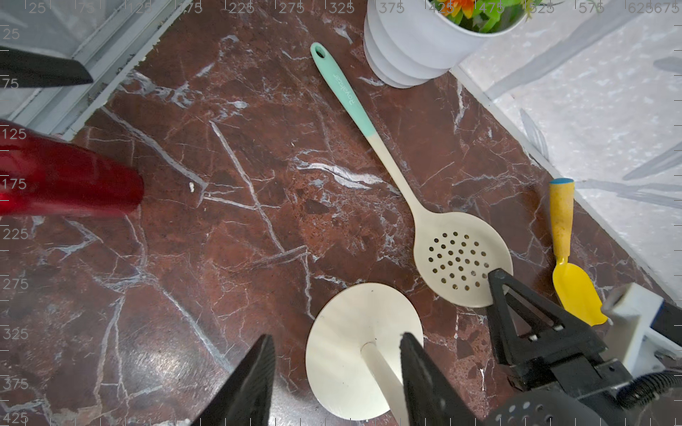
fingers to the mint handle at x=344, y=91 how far about 24.1 cm
